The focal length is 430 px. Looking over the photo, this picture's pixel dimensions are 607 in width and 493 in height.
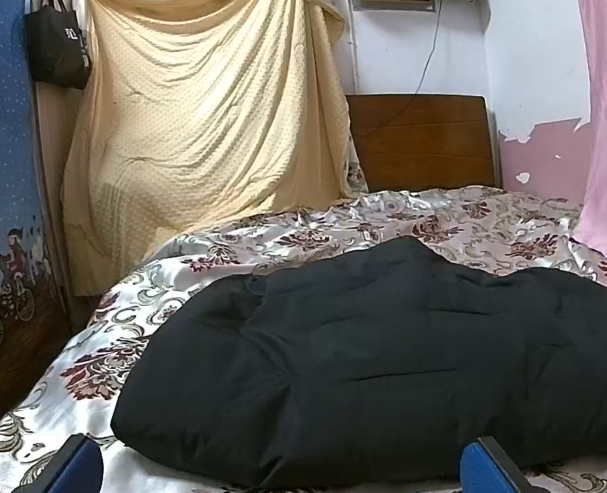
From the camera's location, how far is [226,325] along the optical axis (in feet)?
1.245

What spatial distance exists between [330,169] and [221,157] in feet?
1.755

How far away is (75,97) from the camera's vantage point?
1.519 metres

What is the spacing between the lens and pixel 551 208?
4.147ft

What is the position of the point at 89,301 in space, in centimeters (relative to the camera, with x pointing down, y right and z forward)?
(18.8, -80.7, 147.5)

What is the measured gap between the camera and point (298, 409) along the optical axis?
284 mm

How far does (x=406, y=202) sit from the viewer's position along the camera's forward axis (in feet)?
5.364

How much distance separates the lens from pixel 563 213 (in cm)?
118.0

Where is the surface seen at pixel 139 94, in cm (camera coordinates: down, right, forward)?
(-66.0, -66.8, 164.4)

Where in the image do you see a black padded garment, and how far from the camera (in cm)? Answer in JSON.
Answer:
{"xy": [394, 362], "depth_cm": 31.1}

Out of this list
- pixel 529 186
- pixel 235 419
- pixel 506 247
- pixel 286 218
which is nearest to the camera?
pixel 235 419

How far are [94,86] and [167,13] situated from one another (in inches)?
20.72

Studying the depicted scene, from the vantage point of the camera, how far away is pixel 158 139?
1567 mm

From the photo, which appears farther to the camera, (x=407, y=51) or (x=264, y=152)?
(x=407, y=51)

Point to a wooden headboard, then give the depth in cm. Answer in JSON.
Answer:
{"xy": [423, 141], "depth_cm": 195.5}

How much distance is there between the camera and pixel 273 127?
5.429 feet

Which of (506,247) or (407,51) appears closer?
(506,247)

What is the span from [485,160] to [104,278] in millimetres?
1771

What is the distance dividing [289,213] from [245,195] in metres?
0.168

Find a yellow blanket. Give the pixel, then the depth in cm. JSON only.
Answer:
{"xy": [212, 109], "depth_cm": 165.4}
